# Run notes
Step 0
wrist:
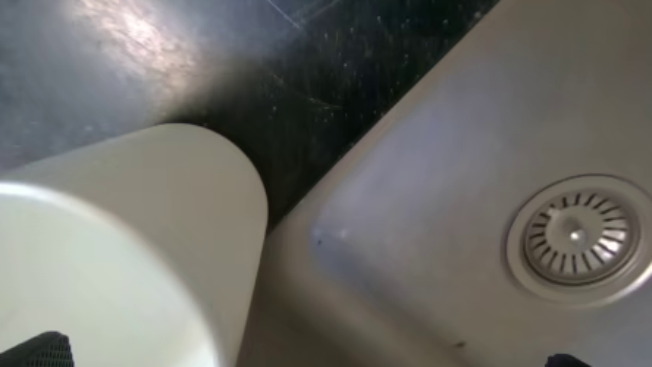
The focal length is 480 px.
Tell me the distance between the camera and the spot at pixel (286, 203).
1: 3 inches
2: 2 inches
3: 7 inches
3
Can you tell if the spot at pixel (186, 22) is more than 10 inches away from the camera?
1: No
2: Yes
1
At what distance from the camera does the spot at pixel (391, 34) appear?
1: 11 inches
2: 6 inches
2
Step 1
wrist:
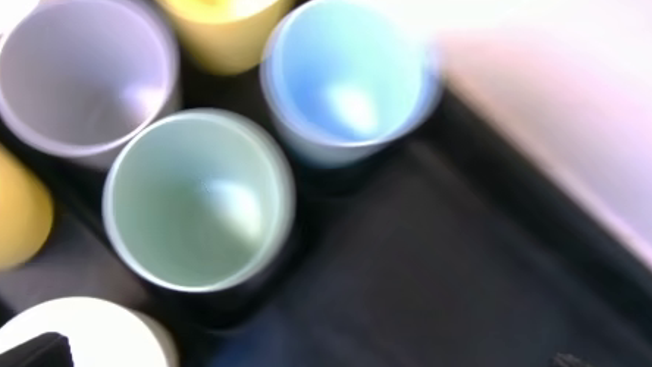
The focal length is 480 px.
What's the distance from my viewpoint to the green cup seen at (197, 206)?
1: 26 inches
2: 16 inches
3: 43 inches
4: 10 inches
4
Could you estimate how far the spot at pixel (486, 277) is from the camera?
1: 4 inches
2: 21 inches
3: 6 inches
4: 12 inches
4
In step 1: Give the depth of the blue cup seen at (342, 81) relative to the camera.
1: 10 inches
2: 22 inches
1
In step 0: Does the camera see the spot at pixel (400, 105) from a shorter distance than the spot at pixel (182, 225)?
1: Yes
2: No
2
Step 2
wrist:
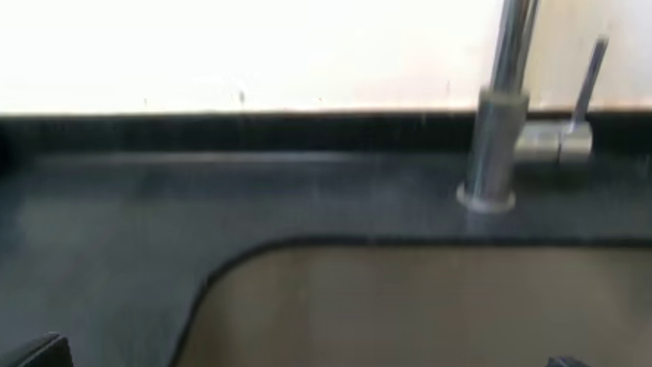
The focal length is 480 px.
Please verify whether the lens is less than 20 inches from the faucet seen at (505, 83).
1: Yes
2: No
1
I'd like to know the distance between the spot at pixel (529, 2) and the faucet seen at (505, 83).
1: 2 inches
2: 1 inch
1
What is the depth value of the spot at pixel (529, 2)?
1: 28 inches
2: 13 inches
2
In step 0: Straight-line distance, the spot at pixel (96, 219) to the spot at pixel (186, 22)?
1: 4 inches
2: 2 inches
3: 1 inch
1
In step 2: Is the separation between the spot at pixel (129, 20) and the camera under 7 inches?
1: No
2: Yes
1
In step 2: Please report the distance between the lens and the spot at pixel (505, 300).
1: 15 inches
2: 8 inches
1
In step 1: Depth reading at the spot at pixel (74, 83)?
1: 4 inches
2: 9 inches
2
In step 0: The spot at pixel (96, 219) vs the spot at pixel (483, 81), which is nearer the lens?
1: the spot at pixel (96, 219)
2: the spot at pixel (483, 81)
1
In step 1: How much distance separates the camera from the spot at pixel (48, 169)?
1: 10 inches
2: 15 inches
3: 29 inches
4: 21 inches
1
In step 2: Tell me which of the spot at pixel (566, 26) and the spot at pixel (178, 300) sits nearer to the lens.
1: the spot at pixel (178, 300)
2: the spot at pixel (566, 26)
1
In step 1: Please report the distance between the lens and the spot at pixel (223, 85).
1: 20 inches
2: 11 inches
2
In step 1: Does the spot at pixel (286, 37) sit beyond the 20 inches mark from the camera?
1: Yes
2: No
2
